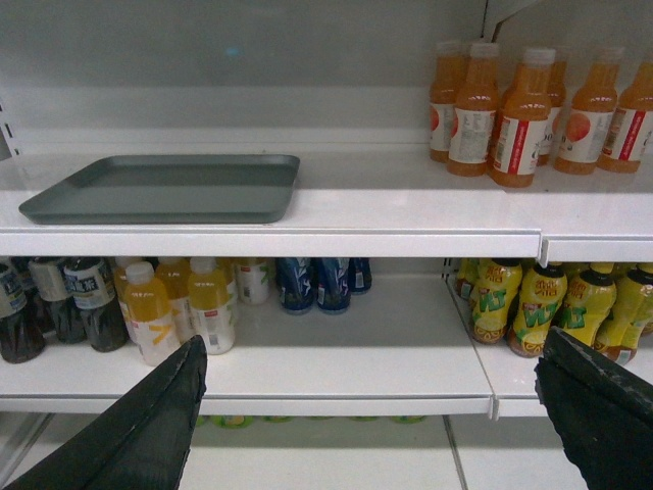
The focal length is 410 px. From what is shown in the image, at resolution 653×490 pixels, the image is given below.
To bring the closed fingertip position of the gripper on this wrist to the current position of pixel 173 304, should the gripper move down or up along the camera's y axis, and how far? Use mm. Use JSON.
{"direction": "down", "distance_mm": 66}

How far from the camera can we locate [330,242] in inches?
19.82

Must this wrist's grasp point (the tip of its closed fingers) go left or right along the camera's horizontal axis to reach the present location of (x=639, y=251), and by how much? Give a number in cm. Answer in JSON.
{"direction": "right", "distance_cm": 37.7}

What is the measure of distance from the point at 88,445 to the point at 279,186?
57.8cm

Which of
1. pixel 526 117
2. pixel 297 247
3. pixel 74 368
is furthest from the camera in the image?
pixel 74 368

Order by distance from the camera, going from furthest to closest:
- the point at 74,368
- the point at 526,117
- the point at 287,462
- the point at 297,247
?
the point at 287,462 > the point at 74,368 > the point at 526,117 > the point at 297,247

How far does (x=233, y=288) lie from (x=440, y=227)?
386mm

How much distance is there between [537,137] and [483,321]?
325 mm

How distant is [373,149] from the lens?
807 millimetres

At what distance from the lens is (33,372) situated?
2.295 ft

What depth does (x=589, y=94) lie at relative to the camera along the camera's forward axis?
2.130ft

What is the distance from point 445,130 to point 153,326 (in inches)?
23.20

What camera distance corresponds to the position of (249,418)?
884 mm

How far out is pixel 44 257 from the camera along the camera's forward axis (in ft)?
2.25

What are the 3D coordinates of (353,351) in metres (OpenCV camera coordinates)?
(0.036, 0.180, 0.744)

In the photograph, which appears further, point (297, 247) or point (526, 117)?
point (526, 117)

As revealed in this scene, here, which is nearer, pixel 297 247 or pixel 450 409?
pixel 297 247

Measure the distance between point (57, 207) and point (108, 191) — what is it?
0.248 feet

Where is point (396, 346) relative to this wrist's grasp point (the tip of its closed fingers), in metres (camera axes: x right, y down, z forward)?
(0.107, 0.151, 0.654)

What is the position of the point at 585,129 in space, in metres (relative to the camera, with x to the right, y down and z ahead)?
(0.411, -0.202, 0.665)

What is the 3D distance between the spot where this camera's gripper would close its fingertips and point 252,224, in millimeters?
433

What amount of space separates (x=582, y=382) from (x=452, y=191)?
1.870 feet

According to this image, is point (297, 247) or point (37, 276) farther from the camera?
point (37, 276)

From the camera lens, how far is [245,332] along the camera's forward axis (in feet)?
2.58

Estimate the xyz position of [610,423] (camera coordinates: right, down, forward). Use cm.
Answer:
(5.3, 3.2, 7.7)

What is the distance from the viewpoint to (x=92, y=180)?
0.65 meters

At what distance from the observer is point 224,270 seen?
0.70m
